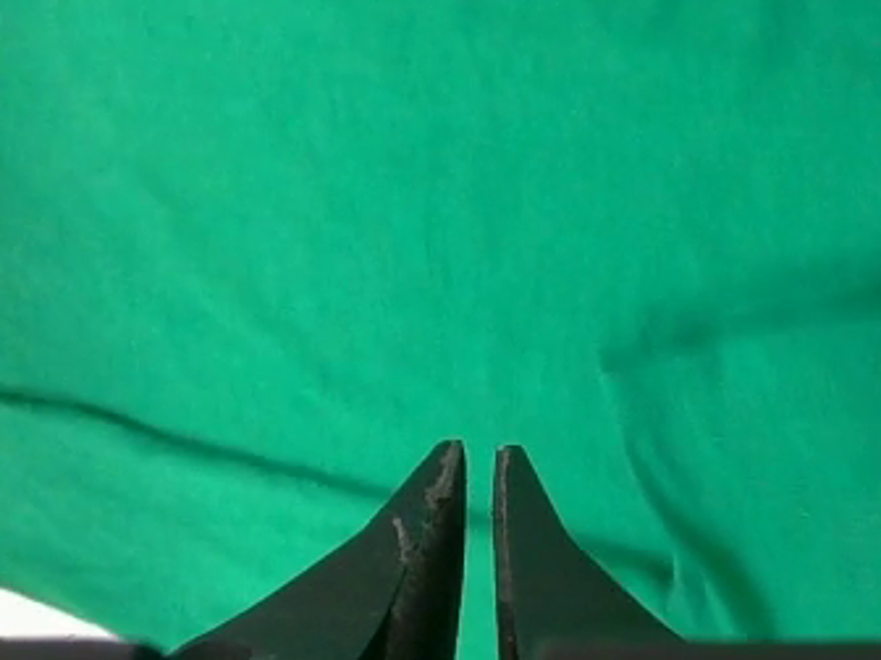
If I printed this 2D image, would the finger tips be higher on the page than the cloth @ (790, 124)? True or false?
false
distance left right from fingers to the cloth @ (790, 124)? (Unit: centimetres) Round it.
right: 6 cm
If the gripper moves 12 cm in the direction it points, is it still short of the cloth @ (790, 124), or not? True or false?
false
